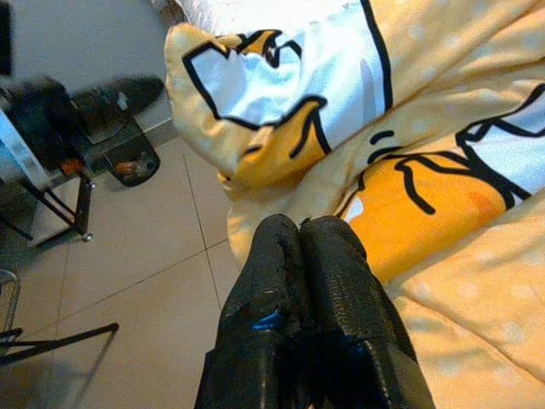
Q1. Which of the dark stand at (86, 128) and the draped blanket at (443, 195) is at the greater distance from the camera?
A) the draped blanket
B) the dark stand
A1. B

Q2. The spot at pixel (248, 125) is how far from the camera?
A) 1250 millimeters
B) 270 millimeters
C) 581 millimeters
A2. B

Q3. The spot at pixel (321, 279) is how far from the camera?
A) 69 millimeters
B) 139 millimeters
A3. A

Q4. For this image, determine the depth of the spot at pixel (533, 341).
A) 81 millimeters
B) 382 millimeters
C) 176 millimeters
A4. C

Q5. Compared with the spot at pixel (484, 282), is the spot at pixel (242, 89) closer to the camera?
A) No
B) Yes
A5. A

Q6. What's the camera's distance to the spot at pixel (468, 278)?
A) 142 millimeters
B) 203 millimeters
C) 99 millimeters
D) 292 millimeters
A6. B

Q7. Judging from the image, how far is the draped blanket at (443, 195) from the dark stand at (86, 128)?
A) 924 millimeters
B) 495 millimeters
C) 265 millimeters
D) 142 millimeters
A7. C

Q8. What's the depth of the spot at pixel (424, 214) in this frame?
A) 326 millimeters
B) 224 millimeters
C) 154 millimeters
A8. B

